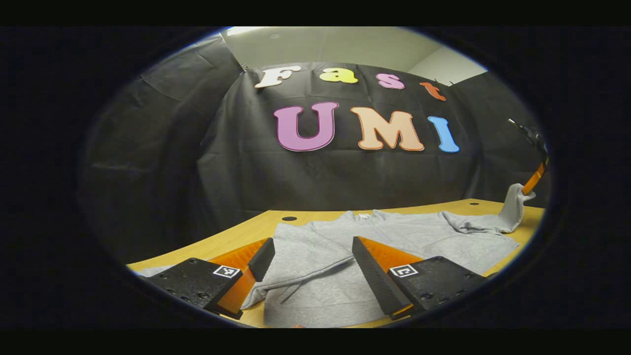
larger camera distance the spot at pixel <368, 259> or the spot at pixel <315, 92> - The spot at pixel <315, 92>
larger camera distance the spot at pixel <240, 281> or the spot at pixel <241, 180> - The spot at pixel <241, 180>
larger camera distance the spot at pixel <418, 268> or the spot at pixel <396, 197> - The spot at pixel <396, 197>
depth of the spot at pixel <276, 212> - 0.628 metres
